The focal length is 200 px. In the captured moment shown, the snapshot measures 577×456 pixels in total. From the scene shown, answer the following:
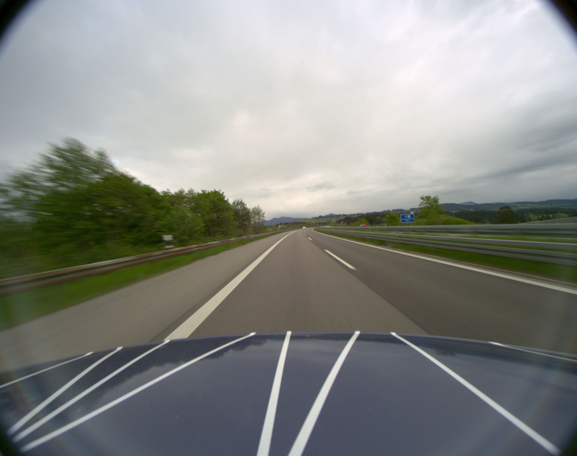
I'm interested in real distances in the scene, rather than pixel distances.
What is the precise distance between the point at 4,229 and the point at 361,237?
25.9 metres

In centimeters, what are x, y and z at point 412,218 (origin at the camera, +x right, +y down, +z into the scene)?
(3102, -306, 5121)

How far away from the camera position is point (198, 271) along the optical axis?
819 cm

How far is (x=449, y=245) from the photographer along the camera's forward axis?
8972 millimetres

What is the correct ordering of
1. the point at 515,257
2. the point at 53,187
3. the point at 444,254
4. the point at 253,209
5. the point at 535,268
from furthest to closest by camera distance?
1. the point at 253,209
2. the point at 53,187
3. the point at 444,254
4. the point at 515,257
5. the point at 535,268

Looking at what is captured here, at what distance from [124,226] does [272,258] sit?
16532 millimetres

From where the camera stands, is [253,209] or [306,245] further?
[253,209]

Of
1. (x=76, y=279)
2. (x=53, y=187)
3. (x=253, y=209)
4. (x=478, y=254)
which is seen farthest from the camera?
(x=253, y=209)

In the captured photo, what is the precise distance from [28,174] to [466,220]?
5838cm

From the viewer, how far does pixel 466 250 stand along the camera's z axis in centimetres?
806

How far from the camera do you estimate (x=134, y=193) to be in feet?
55.8

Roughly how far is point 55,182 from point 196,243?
970cm

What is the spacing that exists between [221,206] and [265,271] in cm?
2752

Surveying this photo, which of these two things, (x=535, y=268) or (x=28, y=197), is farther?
(x=28, y=197)

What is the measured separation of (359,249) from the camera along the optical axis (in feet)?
47.5

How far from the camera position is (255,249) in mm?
16063

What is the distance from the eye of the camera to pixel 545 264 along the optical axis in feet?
18.2

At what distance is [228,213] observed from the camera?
32.0 meters

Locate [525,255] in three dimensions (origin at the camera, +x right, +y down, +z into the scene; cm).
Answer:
(733, 77, 629)

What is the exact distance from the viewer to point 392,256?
1073 centimetres

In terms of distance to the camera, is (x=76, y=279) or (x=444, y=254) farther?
(x=444, y=254)

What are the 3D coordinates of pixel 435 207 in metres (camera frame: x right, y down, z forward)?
(39.27, -6.08, 54.45)

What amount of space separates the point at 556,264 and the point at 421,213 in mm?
61690
